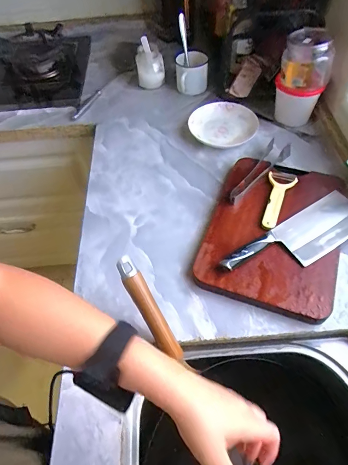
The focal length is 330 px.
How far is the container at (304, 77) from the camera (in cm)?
77.9
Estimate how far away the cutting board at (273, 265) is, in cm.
64.0
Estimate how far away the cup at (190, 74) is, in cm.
94.1
